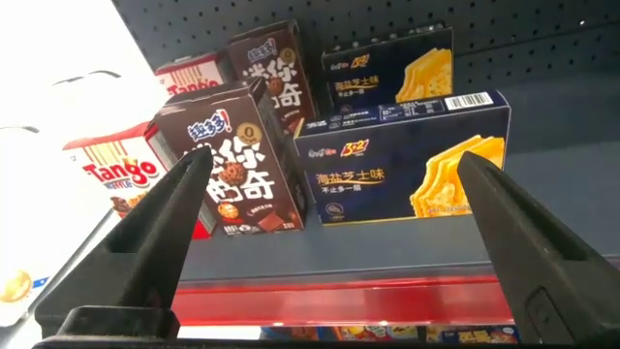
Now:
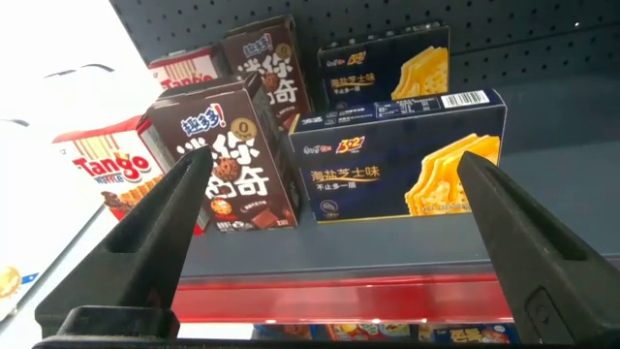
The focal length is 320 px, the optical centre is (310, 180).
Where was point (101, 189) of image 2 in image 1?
[110, 194]
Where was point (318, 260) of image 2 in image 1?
[324, 262]
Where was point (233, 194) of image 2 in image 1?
[240, 198]
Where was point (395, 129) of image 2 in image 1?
[399, 132]
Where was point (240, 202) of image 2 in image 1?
[247, 205]
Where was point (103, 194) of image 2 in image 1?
[112, 199]
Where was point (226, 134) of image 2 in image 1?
[232, 139]
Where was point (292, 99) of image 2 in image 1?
[296, 103]
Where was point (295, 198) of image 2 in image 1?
[301, 201]
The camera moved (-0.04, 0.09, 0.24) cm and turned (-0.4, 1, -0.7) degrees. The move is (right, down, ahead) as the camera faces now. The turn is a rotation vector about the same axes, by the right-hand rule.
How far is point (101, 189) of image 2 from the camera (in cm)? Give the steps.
In image 1: (110, 194)
Lens distortion: small
With the camera's turn undone = (110, 194) rotated by (0.4, -1, 0.7) degrees = (102, 189)
Shift in x = 102 - 101 = 1 px, too small to triangulate
Depth by eye ~ 31.1 cm
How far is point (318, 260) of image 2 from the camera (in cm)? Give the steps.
In image 1: (324, 262)
Lens distortion: small
With the camera's turn undone = (324, 262) rotated by (0.4, -1, 0.7) degrees = (317, 260)
Shift in x = 317 - 318 = -1 px, too small to triangulate
Depth by eye ~ 27.8 cm
